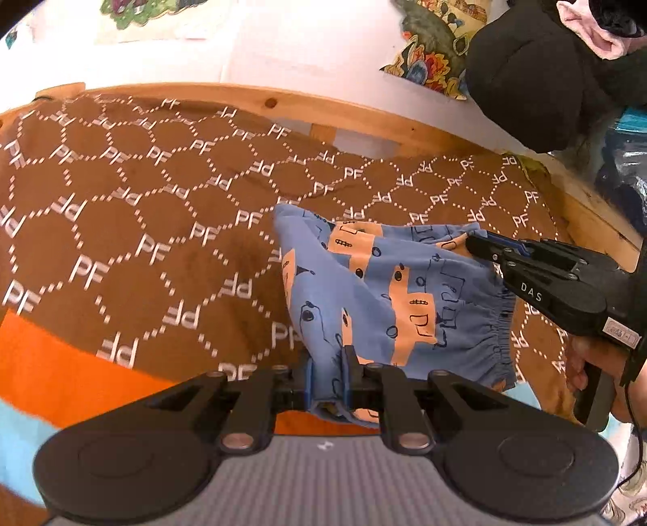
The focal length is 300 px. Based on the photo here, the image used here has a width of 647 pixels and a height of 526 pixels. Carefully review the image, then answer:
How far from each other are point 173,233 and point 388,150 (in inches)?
17.39

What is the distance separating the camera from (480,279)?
226mm

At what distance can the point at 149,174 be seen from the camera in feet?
0.98

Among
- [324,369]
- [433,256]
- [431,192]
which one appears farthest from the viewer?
[431,192]

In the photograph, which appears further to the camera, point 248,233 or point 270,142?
point 270,142

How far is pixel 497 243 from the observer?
226 millimetres

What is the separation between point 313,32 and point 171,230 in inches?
18.01

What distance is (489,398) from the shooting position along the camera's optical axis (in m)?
0.07

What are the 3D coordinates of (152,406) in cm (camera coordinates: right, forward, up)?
(-4.9, 6.9, -3.5)

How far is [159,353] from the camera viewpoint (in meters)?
0.21

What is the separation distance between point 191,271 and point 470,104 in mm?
692

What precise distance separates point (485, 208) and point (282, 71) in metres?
0.44

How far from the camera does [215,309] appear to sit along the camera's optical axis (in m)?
0.27

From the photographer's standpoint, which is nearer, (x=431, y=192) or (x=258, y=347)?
(x=258, y=347)

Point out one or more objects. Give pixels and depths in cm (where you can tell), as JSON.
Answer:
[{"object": "brown bedspread", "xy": [142, 227], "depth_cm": 25.2}, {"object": "blue pants", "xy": [376, 291]}]

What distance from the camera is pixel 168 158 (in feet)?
1.09

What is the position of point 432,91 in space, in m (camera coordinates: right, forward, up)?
(0.233, 0.536, 0.417)

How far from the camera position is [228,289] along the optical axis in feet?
0.94
